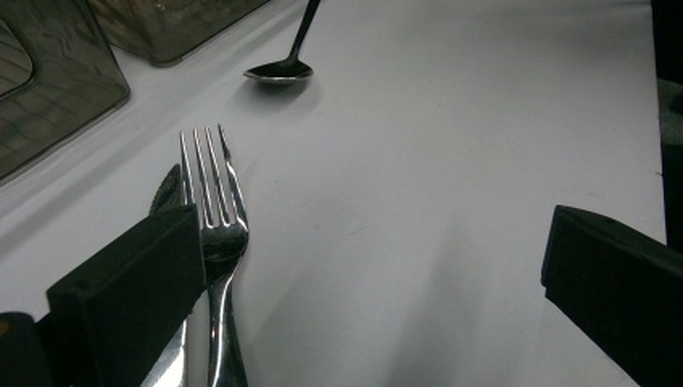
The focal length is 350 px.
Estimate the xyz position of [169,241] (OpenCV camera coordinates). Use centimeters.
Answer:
(-3.5, 1.0, 7.1)

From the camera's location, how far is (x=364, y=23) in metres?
0.251

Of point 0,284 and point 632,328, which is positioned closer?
point 632,328

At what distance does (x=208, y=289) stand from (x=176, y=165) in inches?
2.48

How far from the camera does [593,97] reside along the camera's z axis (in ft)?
0.704

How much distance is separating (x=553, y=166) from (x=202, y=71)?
0.198 m

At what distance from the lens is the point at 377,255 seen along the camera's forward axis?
138mm

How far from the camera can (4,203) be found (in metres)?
0.140

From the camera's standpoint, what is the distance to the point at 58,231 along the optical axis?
0.441 feet

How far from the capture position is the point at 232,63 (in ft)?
0.686

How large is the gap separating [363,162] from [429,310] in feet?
0.243

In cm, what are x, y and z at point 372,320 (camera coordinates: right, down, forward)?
(1.1, 4.4, 12.2)

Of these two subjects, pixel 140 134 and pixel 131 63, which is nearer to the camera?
pixel 140 134

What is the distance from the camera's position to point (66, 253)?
12.9 centimetres

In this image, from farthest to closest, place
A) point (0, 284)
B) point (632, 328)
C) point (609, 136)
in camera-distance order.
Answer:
1. point (609, 136)
2. point (0, 284)
3. point (632, 328)

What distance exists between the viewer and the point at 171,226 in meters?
0.072

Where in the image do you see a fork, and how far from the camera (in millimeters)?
[215, 218], 141 millimeters

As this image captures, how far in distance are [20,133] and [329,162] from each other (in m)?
0.130
